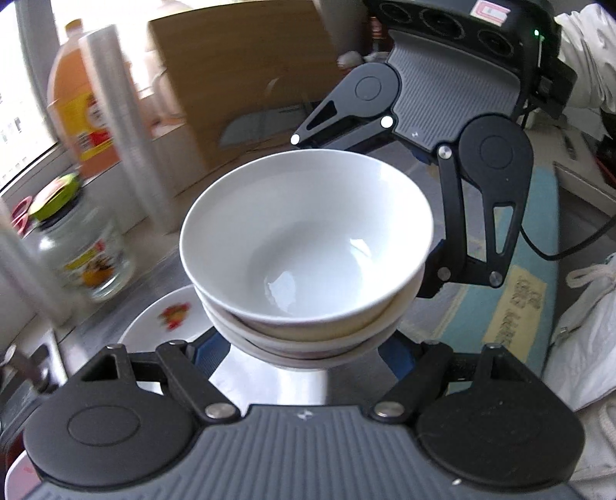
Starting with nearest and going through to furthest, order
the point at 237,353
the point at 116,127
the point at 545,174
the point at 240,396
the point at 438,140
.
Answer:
the point at 438,140 < the point at 240,396 < the point at 237,353 < the point at 116,127 < the point at 545,174

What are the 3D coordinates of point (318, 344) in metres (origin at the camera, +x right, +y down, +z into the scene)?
(0.004, 0.028, 0.089)

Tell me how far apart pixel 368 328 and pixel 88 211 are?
32.7cm

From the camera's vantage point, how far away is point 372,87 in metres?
0.147

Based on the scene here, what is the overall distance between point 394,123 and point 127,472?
177 mm

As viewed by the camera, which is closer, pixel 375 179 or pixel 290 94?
pixel 375 179

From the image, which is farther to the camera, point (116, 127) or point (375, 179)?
point (116, 127)

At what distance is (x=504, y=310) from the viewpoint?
0.225 m

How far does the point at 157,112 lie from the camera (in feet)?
1.256

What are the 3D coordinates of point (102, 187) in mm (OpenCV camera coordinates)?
(-295, -102, 330)

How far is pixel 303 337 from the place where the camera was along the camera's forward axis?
8.8cm

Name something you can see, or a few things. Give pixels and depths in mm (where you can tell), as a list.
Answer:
- orange bottle (85, 104): 260 mm
- metal pole (123, 127): 261 mm
- green-lidded glass jar (77, 246)
- flower-patterned plate (166, 319): 229 mm
- cardboard box (239, 77): 365 mm

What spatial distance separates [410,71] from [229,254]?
0.144 m

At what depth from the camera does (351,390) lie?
19.9cm

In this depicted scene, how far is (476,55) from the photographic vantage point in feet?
0.318

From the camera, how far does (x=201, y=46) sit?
311mm

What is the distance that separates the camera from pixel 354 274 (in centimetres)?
14.5

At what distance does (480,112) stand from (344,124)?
85 mm
